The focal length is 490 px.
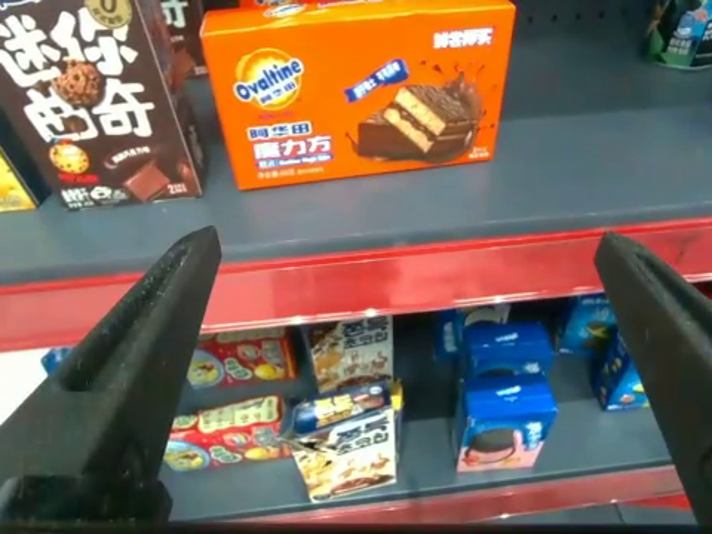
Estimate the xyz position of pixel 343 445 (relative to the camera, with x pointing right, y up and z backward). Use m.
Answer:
(-0.012, -0.181, -0.497)

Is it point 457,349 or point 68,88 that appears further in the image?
point 457,349

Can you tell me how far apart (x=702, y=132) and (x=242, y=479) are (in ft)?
1.904

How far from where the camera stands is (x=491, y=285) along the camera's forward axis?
0.963 ft

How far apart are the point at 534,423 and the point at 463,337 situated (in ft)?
0.420

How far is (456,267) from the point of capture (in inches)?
11.33

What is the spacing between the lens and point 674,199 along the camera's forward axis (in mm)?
302

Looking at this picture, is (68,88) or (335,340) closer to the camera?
(68,88)

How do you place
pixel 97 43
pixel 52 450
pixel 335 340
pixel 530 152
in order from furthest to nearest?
pixel 335 340
pixel 530 152
pixel 97 43
pixel 52 450

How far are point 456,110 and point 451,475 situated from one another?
1.495 feet

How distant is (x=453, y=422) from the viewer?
581 mm

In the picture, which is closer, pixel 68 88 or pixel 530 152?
pixel 68 88

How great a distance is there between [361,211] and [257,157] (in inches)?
2.83

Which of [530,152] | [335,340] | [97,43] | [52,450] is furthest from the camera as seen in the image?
[335,340]

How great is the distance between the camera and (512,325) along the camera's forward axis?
58.3 centimetres

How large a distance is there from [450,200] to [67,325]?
239 millimetres

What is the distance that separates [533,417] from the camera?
1.669ft

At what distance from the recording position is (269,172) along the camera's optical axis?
313mm

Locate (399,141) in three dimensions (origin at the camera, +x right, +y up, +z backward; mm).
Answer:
(28, 80, -314)

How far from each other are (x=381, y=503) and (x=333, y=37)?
512mm

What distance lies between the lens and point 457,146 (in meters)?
0.323

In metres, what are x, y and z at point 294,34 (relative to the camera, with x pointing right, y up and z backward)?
(-0.032, 0.122, -0.260)

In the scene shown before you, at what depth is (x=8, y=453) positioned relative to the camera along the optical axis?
6.7 centimetres
